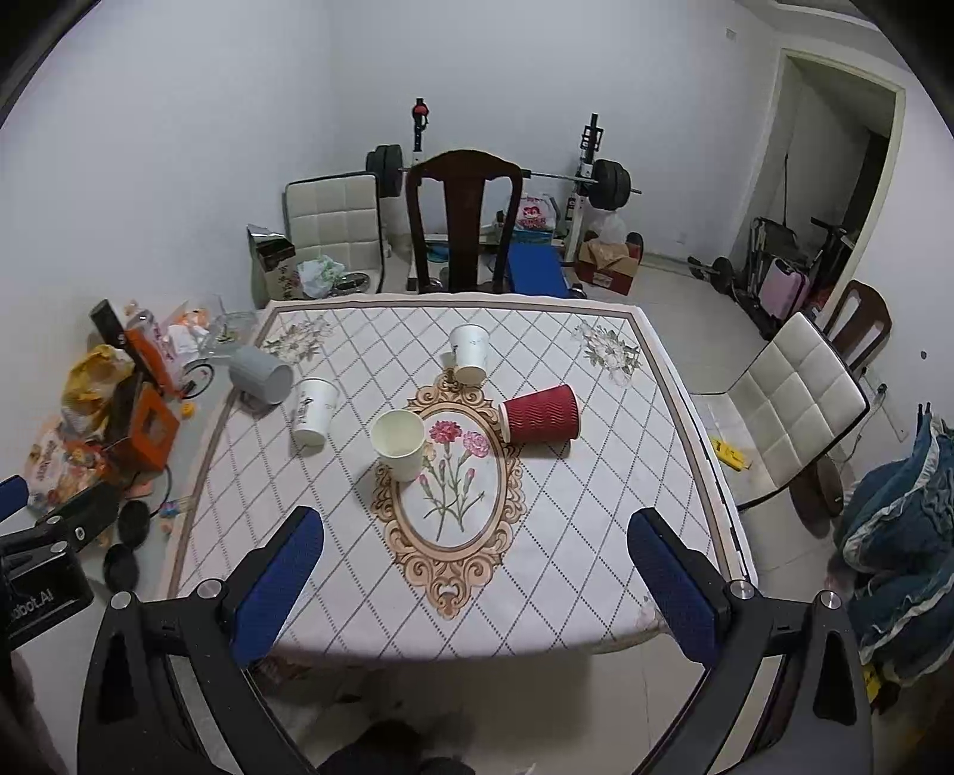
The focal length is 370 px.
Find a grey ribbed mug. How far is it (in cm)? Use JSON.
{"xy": [256, 372], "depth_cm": 54.0}
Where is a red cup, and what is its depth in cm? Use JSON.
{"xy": [548, 415], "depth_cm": 52.3}
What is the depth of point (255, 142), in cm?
87.1
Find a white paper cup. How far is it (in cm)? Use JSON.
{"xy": [316, 407], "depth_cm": 52.4}
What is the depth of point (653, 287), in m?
2.346
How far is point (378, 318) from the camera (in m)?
0.749
